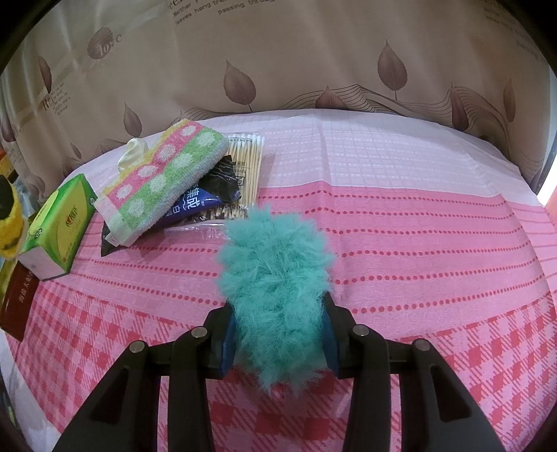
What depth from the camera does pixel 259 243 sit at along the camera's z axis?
105 millimetres

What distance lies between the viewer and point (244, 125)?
30.0 centimetres

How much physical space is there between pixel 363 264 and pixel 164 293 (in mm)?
142

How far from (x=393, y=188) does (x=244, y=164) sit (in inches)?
5.54

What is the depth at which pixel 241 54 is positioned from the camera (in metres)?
0.226

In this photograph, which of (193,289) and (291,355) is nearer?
(291,355)

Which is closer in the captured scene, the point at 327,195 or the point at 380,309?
the point at 380,309

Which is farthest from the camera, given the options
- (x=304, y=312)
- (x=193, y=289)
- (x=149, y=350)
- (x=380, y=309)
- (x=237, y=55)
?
(x=237, y=55)

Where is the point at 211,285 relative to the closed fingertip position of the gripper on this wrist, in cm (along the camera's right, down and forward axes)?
(-4.6, -0.2, 0.9)

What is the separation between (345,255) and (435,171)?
16.8 centimetres

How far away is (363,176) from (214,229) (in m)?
0.147

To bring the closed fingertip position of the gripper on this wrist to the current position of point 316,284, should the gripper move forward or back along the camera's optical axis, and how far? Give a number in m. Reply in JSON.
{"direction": "back", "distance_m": 0.028}

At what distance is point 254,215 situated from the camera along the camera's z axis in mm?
114

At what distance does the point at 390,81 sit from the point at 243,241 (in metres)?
0.367

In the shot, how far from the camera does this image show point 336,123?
0.273m

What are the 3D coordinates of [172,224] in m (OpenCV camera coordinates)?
(-0.092, -0.010, 0.172)

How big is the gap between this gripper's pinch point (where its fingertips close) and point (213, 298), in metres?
0.043

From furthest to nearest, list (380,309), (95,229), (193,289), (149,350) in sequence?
(95,229), (193,289), (380,309), (149,350)

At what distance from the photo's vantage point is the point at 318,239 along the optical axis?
11.2 cm

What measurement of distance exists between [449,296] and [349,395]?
0.092 metres

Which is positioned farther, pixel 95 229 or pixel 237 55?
pixel 237 55

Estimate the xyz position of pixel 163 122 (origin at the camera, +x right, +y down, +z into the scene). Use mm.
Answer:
(-243, -241, 362)

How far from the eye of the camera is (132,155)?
0.599 ft

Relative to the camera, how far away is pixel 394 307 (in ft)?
0.365

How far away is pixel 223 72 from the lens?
25.9 cm

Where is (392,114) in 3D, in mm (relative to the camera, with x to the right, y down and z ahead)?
(198, -208, 288)

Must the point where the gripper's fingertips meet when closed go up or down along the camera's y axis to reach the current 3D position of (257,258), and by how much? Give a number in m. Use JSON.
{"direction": "up", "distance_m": 0.026}
